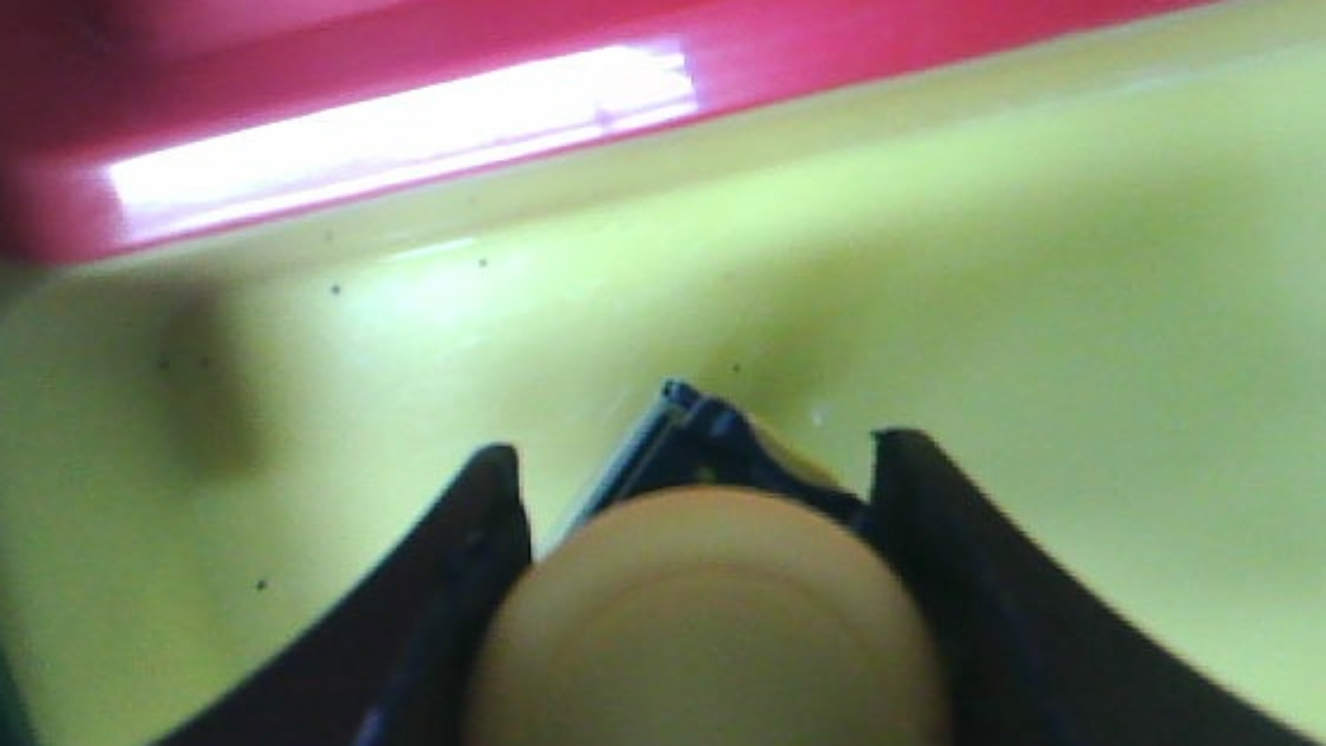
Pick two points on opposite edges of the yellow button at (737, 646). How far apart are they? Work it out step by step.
Physical span ≈ 3.4 cm
Edge pixels: (487, 646), (933, 646)
Apparent span = 933 - 487 = 446 px
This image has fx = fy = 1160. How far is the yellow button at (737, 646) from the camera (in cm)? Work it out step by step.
Distance = focal length × physical span / apparent span = 1160 × 3.4 / 446 = 8.8 cm
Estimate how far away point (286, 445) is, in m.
0.186
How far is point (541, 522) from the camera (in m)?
0.185
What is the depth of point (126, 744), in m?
0.155
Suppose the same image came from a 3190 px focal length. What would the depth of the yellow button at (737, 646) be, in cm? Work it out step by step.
Distance = focal length × physical span / apparent span = 3190 × 3.4 / 446 = 24.3 cm
